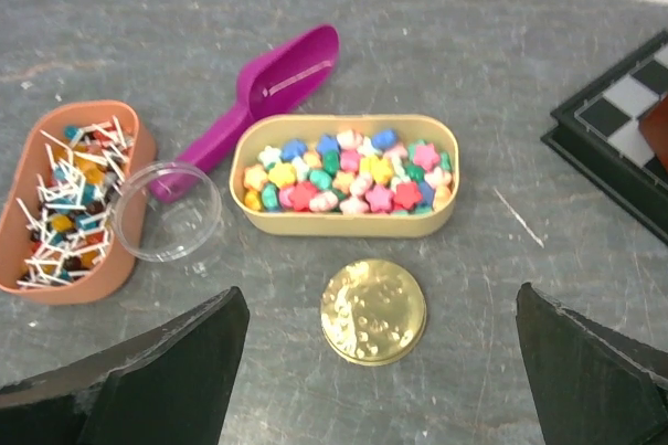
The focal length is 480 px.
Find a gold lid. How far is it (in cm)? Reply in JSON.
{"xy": [374, 310], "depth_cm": 37.2}
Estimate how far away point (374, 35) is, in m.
0.521
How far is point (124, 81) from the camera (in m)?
0.513
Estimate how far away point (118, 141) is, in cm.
44.6
